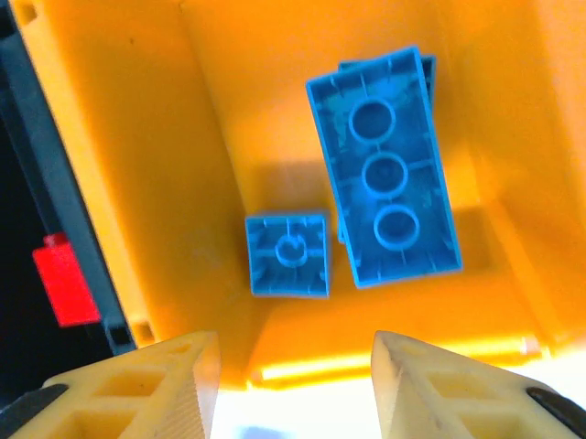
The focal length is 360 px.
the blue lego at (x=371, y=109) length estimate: 63 millimetres
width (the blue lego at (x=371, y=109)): 31 millimetres
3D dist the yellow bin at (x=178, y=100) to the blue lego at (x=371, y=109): 72 millimetres
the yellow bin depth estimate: 133 millimetres
